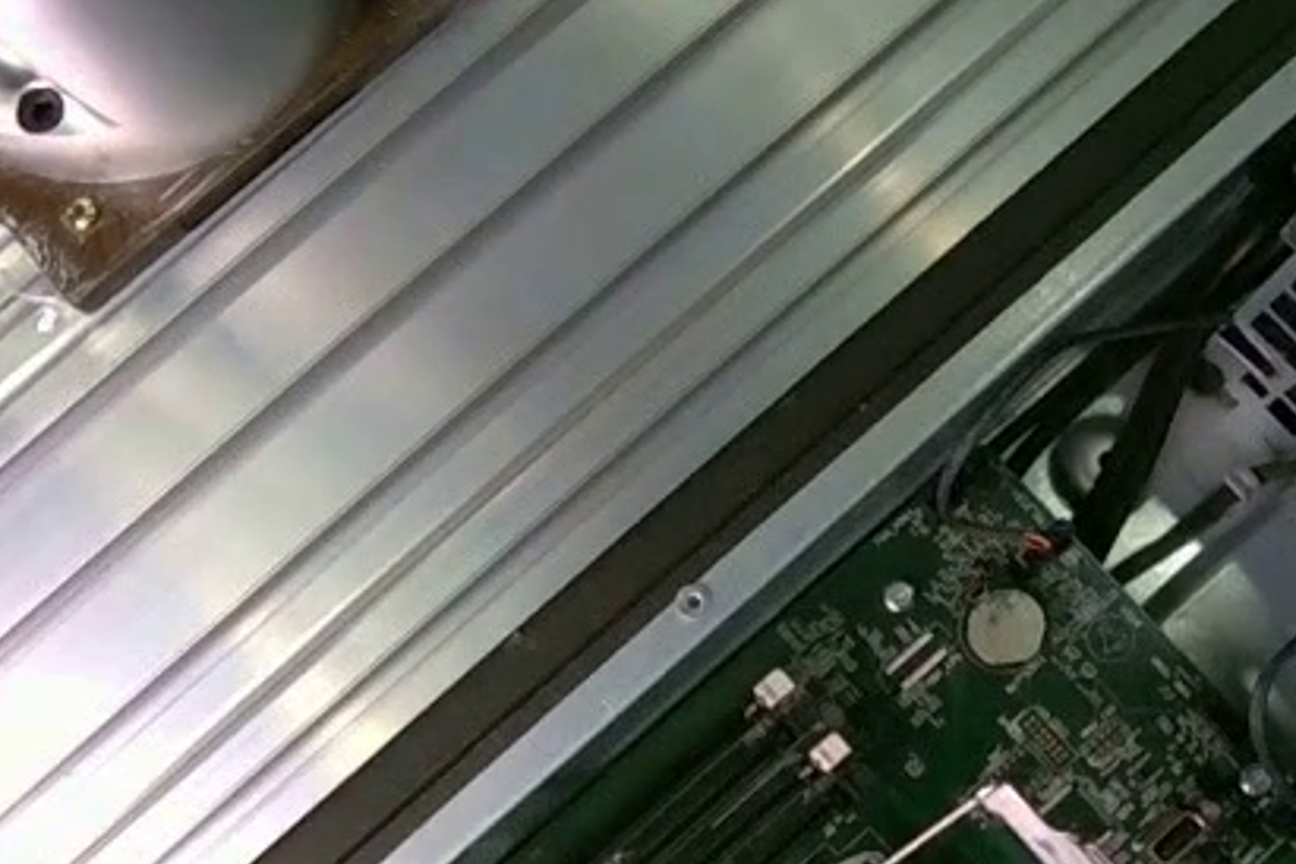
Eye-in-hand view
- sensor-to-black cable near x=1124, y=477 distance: 33.4 cm
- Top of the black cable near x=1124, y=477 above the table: 2.9 cm
